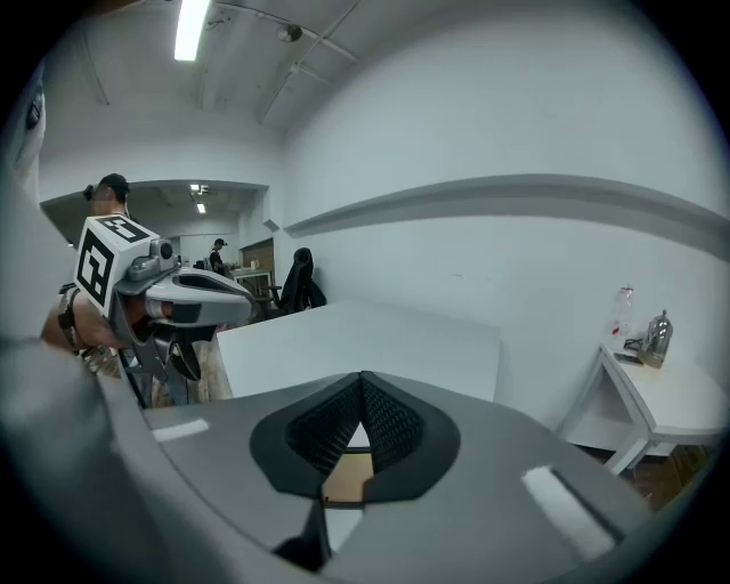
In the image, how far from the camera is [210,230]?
15.724ft

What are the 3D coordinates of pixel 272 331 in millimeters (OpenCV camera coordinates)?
(-439, 205, 751)

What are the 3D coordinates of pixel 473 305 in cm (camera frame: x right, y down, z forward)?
(62.7, 9.5, 87.9)

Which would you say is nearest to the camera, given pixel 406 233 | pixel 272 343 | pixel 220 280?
pixel 220 280

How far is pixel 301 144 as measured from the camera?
173.9 cm

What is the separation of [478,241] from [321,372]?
3.187 ft

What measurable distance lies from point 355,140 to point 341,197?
1.602 feet

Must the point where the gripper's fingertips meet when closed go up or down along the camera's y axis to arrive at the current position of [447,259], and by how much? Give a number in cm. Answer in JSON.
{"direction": "up", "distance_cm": 22.7}

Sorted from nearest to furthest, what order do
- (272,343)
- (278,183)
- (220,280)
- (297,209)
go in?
1. (220,280)
2. (272,343)
3. (297,209)
4. (278,183)

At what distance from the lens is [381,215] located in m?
1.261

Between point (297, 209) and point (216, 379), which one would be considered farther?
point (297, 209)

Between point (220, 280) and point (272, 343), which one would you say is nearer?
point (220, 280)

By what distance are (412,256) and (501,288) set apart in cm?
58.0

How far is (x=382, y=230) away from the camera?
50.28 inches

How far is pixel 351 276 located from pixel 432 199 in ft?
3.123

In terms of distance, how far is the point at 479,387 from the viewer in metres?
0.397

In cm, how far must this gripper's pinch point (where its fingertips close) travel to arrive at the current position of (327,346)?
59.2

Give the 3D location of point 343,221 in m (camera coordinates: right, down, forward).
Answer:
(-0.193, -0.642, 1.583)

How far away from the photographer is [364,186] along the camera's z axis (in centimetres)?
113.7

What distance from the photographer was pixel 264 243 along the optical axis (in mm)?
3696

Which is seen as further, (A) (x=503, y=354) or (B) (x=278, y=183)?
(B) (x=278, y=183)

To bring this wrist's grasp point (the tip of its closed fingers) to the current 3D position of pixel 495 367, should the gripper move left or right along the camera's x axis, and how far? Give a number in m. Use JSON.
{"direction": "right", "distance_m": 0.450}

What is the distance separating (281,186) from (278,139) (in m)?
0.847

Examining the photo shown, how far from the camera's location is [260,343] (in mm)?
636

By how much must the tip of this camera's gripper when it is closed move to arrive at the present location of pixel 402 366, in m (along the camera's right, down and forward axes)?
(0.133, 0.205, 0.424)

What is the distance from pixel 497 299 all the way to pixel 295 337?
3.376 ft

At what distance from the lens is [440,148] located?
2.357 feet
